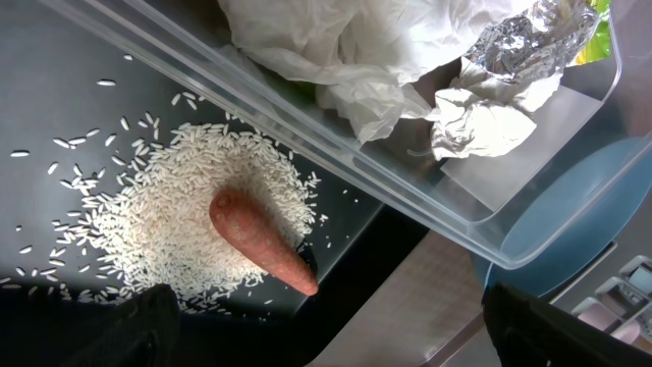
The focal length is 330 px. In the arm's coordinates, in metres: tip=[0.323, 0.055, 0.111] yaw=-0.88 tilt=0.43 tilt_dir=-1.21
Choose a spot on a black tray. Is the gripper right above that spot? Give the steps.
Black tray: pixel (51, 92)
Going straight down, the gripper lands at: (243, 134)
Gap right in the image ≈ -0.078 m
Gap up in the image ≈ 0.034 m
Image right, in the arm's axes = (cos(yaw), sin(yaw)) = (cos(-0.88), sin(-0.88)) = (0.637, -0.771)
Image up, in the arm's axes = (-sin(yaw), cos(yaw)) = (0.771, 0.637)
Move = gap right × image right + gap up × image up = -0.078 × (0.637, -0.771) + 0.034 × (0.771, 0.637) = (-0.023, 0.082) m
Goal = tip + move = (0.323, 0.055) + (-0.023, 0.082) = (0.300, 0.137) m
Length of the move = √((-0.023)² + 0.082²) = 0.085 m
Lined up (within 0.02 m)? 0.085 ≥ 0.02, so no
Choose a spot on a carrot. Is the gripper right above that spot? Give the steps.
Carrot: pixel (259, 240)
Going straight down, the gripper lands at: (243, 134)
Gap right in the image ≈ -0.004 m
Gap up in the image ≈ -0.052 m
Image right, in the arm's axes = (cos(yaw), sin(yaw)) = (cos(-0.88), sin(-0.88)) = (0.637, -0.771)
Image up, in the arm's axes = (-sin(yaw), cos(yaw)) = (0.771, 0.637)
Move = gap right × image right + gap up × image up = -0.004 × (0.637, -0.771) + (-0.052) × (0.771, 0.637) = (-0.043, -0.030) m
Goal = tip + move = (0.323, 0.055) + (-0.043, -0.030) = (0.280, 0.025) m
Length of the move = √((-0.043)² + (-0.030)²) = 0.052 m
Lined up (within 0.02 m)? 0.052 ≥ 0.02, so no
